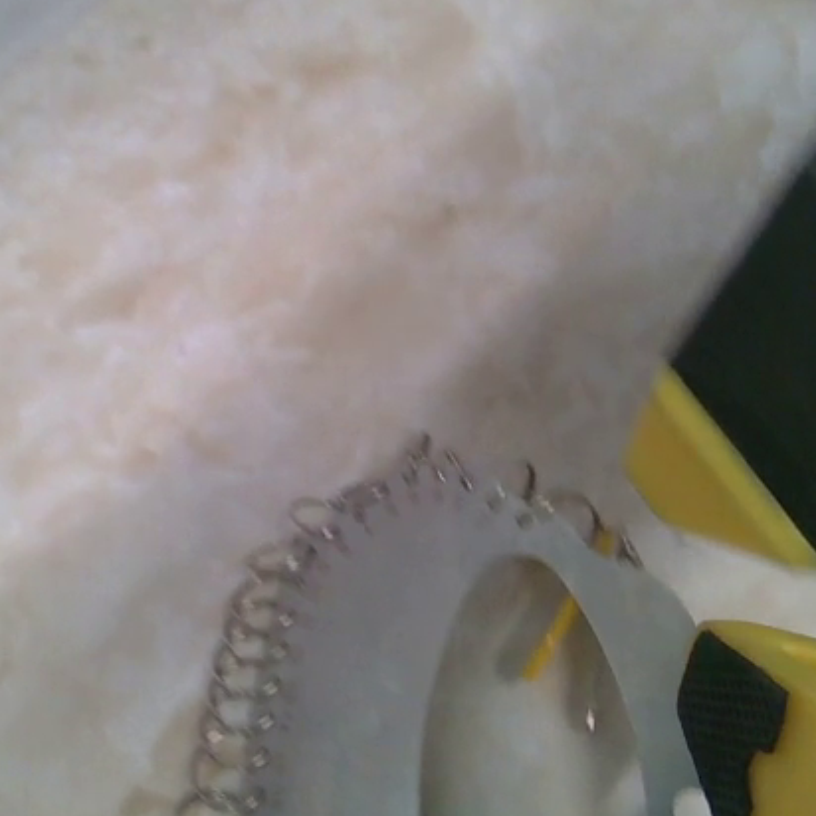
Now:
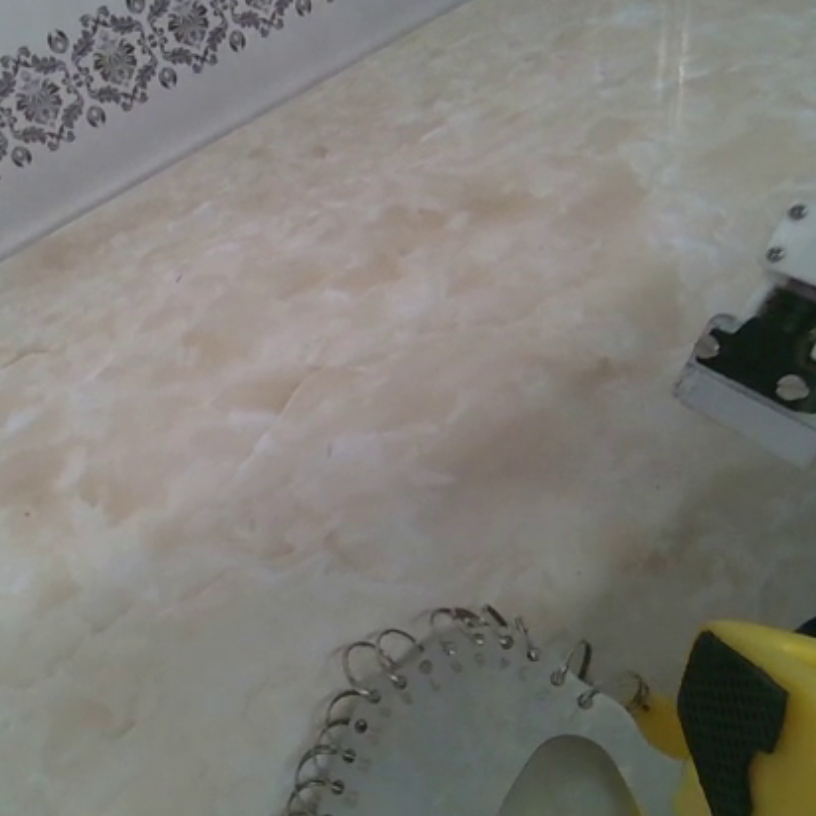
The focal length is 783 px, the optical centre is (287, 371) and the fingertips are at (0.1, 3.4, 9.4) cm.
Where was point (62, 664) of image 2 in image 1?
out of view
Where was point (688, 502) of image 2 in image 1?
[546, 332]
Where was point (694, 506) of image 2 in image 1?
[552, 335]
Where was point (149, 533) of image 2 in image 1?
[6, 469]
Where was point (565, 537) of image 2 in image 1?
[426, 386]
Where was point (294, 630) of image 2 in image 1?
[165, 537]
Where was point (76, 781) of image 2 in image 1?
out of view
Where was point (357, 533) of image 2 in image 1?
[218, 426]
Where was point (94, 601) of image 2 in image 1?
out of view
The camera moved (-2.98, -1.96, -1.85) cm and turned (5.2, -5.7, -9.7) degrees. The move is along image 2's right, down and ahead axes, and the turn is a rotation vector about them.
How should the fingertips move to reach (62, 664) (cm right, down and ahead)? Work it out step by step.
Same point in image 1: out of view, so can't triangulate
Depth ≈ 30.5 cm
Right of the camera ≈ -8.9 cm
Down from the camera ≈ 11.5 cm
From the fingertips = (right, down, depth) − fingertips = (-8.9, 11.5, 30.5) − (0.1, 3.4, 9.4) = (-9.0, 8.1, 21.1) cm
Would the fingertips close on that exact spot? no
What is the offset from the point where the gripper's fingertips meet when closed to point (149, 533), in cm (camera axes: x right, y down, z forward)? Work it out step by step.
Same point in image 1: (6, 469)
Lens distortion: small
Without the rotation = (6, 469) rotated by (-5.2, 5.7, 9.7) degrees = (70, 496)
Shift in x = 70 − 149 = -79 px
Pixels from centre = 70 − 287 = -217 px
Depth = (focal length × move right − pixels from centre × move ahead) / shift = (783 × (-2.98) − (-217) × (-1.85)) / (-79) = (-2333.34 − 401.45) / (-79) = -2734.79 / (-79) = 34.6 cm
Right of the camera = (x − centre x) × depth / focal length = (149 − 287) × 34.6 / 783 = -6.1 cm
Down from the camera = (y − centre y) × depth / focal length = (533 − 371) × 34.6 / 783 = 7.2 cm
From the fingertips = (right, down, depth) − fingertips = (-6.1, 7.2, 34.6) − (0.1, 3.4, 9.4) = (-6.2, 3.8, 25.2) cm
Would the fingertips close on that exact spot? no
